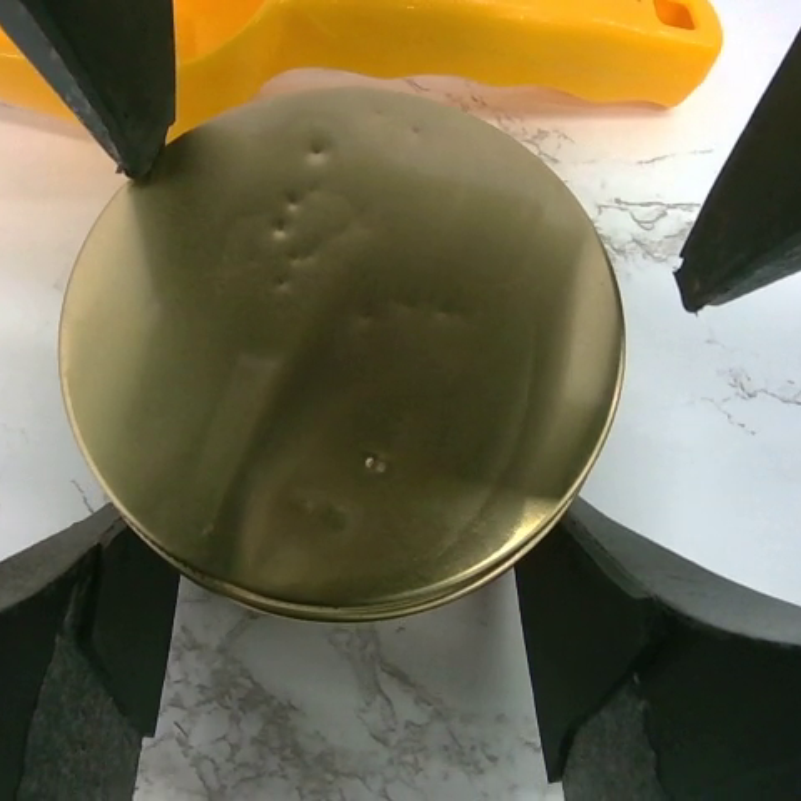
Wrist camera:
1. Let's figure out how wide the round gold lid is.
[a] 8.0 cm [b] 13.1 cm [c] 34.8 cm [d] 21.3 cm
a
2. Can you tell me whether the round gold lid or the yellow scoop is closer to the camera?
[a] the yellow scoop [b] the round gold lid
b
